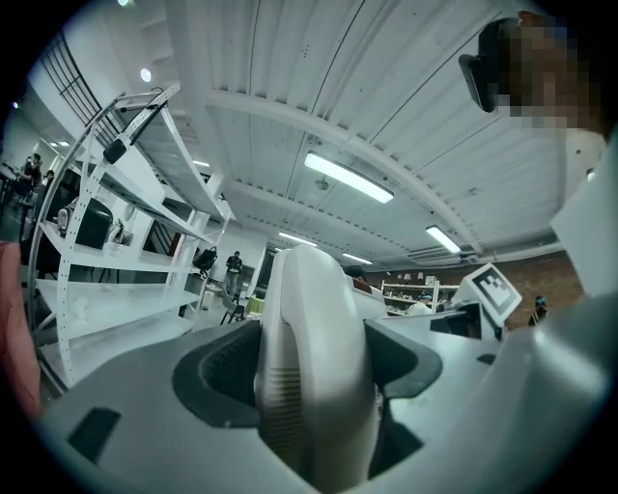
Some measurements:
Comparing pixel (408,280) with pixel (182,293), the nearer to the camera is pixel (182,293).
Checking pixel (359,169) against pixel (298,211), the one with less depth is pixel (359,169).
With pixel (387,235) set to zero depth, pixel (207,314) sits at -0.93 m.
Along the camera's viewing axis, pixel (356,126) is 1.30 m out.
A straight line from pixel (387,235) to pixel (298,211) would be 2.39 m long.
